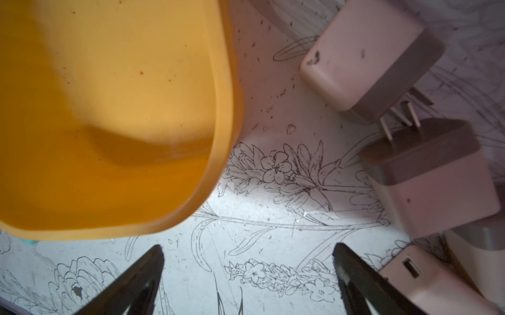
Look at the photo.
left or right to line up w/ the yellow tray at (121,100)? left
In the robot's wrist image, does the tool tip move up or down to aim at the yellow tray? up
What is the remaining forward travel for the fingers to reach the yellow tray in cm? 7.7
